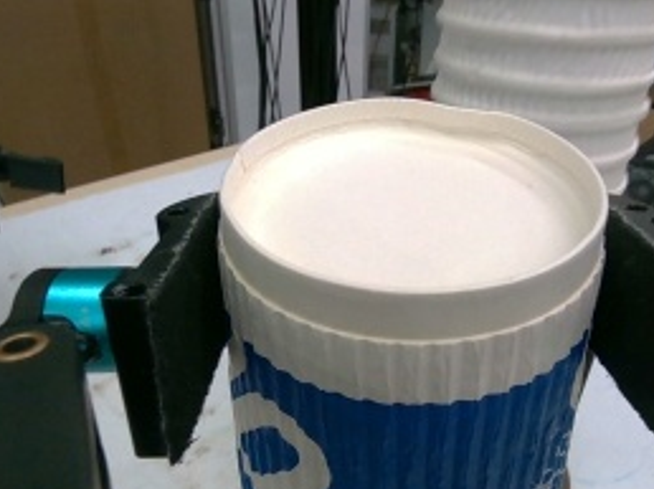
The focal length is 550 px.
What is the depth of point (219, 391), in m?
0.37
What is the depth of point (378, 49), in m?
3.05
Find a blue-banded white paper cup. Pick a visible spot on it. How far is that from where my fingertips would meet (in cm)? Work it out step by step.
Where the fingertips would meet: pixel (401, 292), depth ~ 11.2 cm
Blue-banded white paper cup: pixel (414, 211), depth ~ 8.9 cm
Ahead = object depth - fingertip depth = 8.9 - 11.2 = -2.3 cm
Right of the fingertips ~ 0.0 cm
Down from the fingertips ~ -1.4 cm
Distance = sqrt(ahead**2 + right**2 + down**2) = sqrt((-2.3)**2 + 0.0**2 + (-1.4)**2) = 2.7 cm
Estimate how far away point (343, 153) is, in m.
0.10
